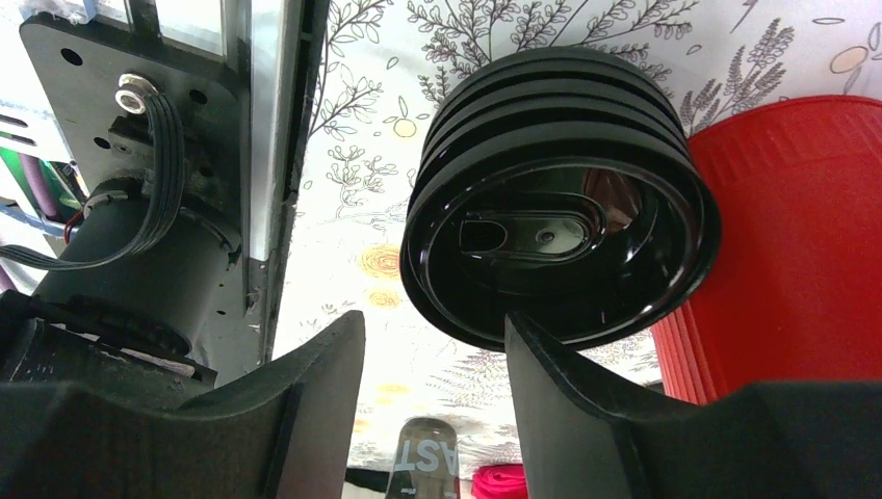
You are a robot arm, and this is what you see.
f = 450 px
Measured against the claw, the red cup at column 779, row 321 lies right.
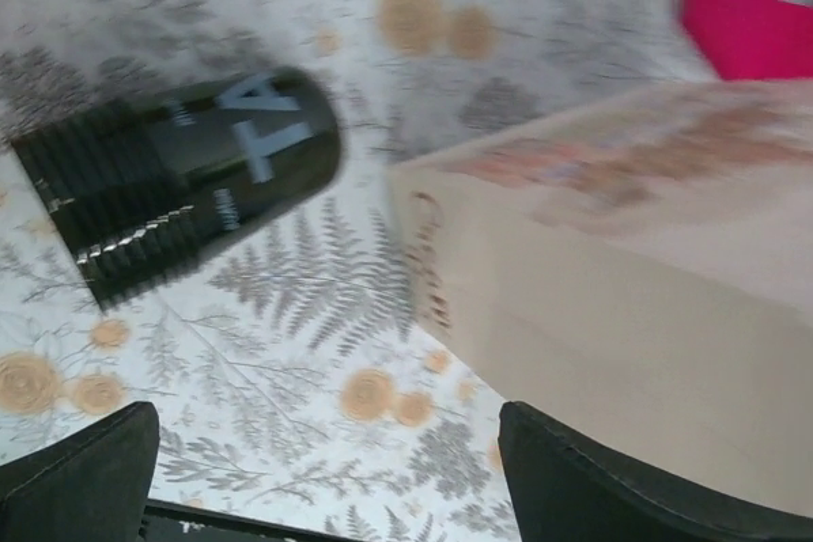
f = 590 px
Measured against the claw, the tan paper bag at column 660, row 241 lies right.
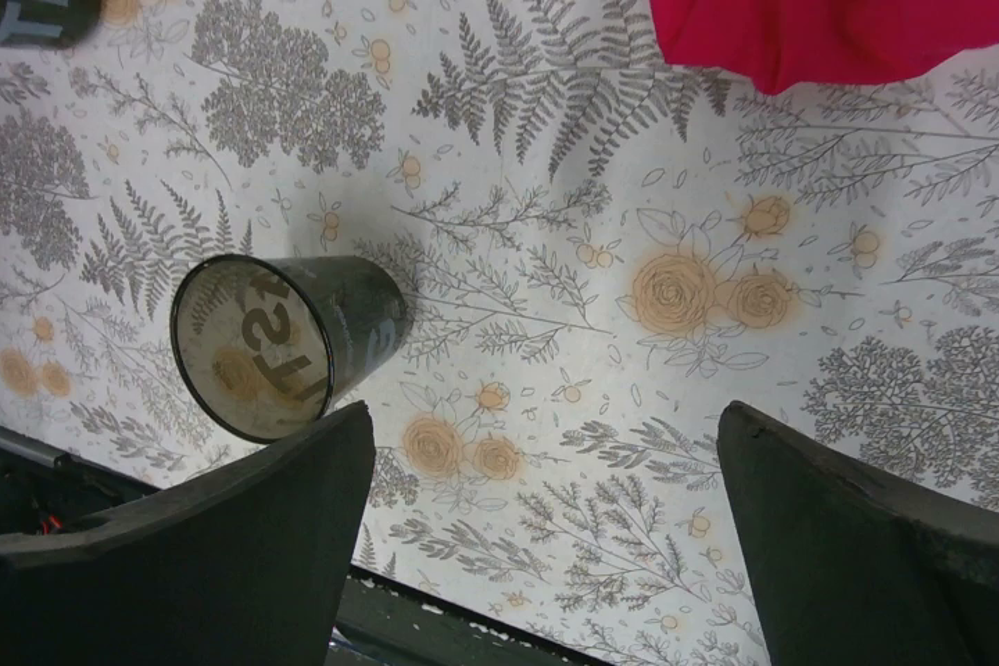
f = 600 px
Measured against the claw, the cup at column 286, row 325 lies left.
